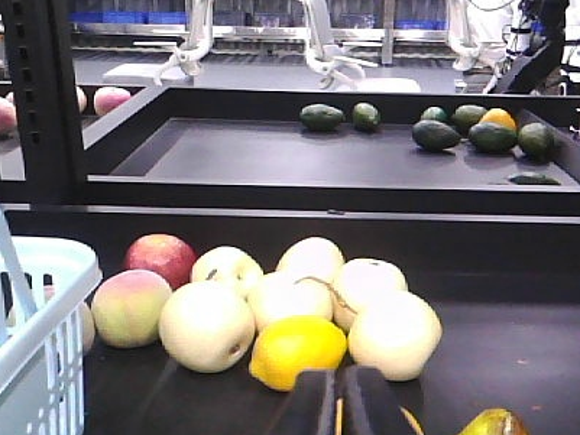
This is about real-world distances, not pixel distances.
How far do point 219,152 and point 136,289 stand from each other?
69.1 centimetres

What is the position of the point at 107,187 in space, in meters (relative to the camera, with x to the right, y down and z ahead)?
(-0.240, -0.039, 0.969)

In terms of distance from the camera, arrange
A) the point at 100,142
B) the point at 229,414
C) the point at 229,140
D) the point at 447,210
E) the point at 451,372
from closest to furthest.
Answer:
the point at 229,414 → the point at 451,372 → the point at 447,210 → the point at 100,142 → the point at 229,140

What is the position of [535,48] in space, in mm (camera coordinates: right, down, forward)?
(829, -572, 2397)

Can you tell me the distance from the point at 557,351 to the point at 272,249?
35.1 centimetres

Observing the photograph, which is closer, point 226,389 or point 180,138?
point 226,389

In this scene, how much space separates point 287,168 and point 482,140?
1.310ft

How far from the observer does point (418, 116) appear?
1594mm

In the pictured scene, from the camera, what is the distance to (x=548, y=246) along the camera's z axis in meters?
0.84

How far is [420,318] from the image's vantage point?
614 millimetres

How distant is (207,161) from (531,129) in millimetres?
608

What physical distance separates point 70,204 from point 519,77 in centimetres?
186.7

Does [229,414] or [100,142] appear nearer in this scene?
[229,414]

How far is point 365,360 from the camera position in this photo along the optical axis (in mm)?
619

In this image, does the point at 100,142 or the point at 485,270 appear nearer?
the point at 485,270

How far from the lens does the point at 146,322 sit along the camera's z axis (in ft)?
2.25

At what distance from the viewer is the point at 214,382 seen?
64.2cm

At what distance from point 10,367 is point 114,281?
1.002 ft

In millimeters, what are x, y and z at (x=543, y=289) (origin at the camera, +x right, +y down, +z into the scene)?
(295, 85, 816)

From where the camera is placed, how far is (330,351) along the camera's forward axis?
61.4 centimetres

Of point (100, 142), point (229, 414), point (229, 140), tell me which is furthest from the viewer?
point (229, 140)

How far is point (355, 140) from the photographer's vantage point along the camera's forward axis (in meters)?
1.46

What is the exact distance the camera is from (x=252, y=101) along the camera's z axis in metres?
1.62
